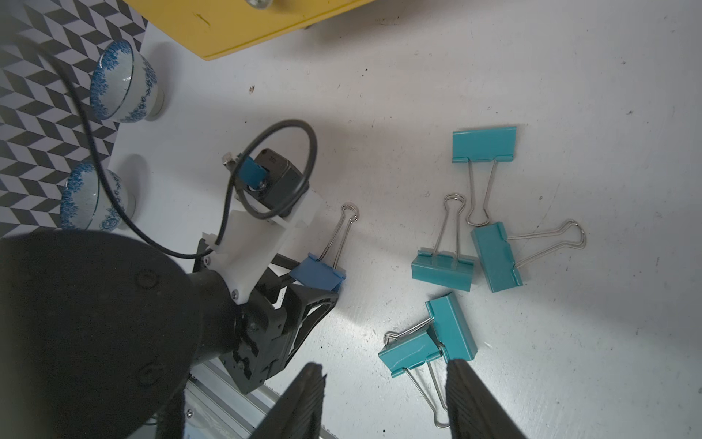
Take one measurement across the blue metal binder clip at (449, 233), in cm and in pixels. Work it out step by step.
True size ≈ 7.7 cm
Edges: (438, 284), (459, 194)
Apparent size = √((459 - 438)² + (284 - 194)²) = 92 px
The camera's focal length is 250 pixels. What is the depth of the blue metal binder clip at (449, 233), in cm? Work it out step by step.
Distance = focal length × true size / apparent size = 250 × 7.7 / 92 = 20.9 cm
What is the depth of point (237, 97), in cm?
33.0
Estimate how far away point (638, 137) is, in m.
0.180
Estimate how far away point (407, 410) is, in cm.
21.4
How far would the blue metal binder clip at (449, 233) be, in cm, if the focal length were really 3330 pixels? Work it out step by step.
Distance = focal length × true size / apparent size = 3330 × 7.7 / 92 = 278.7 cm
